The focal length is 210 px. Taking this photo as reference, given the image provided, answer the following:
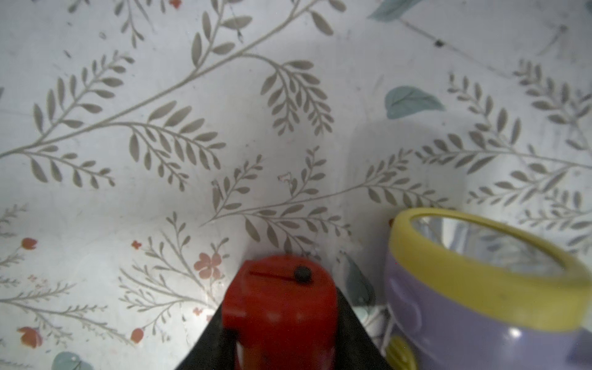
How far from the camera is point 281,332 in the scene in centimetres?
6.7

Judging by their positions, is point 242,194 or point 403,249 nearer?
point 403,249

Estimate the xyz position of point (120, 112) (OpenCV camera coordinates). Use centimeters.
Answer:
(-6.5, -2.5, 8.1)

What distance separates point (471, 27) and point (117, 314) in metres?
0.185

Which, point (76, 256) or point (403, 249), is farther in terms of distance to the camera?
point (76, 256)

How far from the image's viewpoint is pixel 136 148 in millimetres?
83

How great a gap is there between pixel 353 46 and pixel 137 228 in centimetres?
11.1

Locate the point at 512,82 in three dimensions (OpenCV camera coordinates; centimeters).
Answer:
(8.6, -3.5, 7.9)

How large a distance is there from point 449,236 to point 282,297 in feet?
0.250

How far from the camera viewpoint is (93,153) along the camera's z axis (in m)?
0.084

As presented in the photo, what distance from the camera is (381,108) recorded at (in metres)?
0.081

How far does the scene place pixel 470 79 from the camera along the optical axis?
0.079 m

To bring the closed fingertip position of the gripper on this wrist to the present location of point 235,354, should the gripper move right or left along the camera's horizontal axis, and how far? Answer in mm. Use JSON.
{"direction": "left", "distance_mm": 20}

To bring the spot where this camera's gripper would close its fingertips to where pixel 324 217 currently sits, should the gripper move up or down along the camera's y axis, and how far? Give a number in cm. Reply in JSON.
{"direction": "up", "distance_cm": 3.6}

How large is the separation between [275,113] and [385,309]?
3.79 inches

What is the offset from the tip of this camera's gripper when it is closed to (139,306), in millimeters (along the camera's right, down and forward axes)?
(-70, 4, 1)

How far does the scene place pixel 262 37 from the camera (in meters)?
0.076

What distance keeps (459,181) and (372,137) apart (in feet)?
0.136

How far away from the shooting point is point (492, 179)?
86 millimetres

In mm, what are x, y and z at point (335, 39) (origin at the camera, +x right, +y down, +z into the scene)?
(18, -49, 76)

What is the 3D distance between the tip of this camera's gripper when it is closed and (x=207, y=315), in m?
0.039

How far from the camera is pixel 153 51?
77 mm

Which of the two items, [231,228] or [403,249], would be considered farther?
[231,228]

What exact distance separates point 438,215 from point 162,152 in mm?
115

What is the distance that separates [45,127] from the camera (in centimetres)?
8.2
